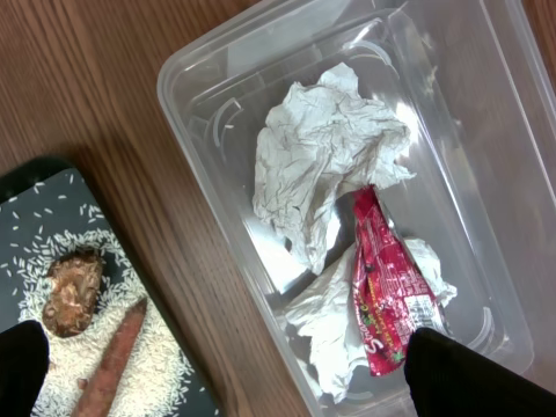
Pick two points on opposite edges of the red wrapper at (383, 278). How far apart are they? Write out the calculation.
Physical span: about 4.8 cm
Edge pixels: (352, 286), (418, 270)
Span in pixels = sqrt((418 - 352)^2 + (286 - 270)^2) = 68 px
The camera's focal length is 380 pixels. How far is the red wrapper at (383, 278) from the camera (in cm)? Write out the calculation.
Distance from the camera = focal length * physical span / span in pixels = 380 * 4.8 / 68 = 26.8 cm
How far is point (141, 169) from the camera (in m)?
0.296
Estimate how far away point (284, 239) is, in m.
0.294
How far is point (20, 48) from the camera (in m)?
0.281
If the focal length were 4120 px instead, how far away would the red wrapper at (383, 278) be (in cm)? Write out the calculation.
Distance from the camera = focal length * physical span / span in pixels = 4120 * 4.8 / 68 = 290.8 cm
